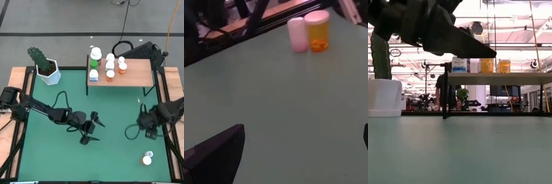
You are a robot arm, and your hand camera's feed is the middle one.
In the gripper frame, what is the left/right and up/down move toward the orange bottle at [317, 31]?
The offset is 43 mm to the right and 63 mm up.

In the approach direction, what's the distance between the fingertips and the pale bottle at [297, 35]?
276 mm forward.

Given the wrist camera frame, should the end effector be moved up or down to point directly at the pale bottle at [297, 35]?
It's up.

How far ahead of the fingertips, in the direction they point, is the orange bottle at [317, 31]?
The orange bottle at [317, 31]: 258 mm.

